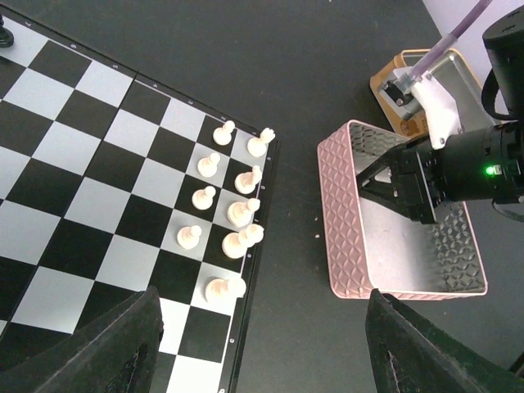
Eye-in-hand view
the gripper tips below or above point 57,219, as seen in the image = below
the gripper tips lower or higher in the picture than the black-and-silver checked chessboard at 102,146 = lower
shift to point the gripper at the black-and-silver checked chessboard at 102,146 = 12 centimetres to the left; 1 centimetre up
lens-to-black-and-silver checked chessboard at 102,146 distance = 23 centimetres
